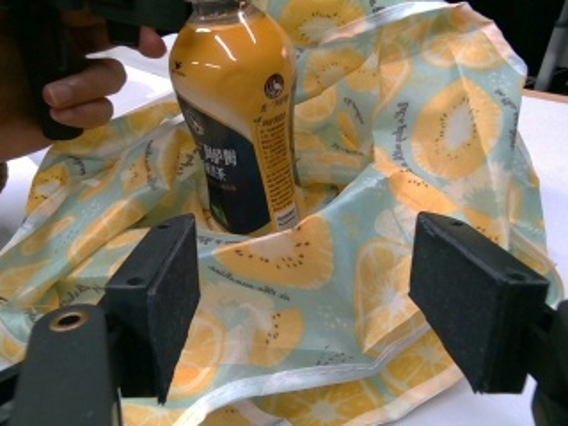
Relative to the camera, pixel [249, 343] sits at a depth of 0.158 metres.
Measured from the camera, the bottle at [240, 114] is 0.172 metres away.
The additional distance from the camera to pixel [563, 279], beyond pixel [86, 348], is 0.165 metres.
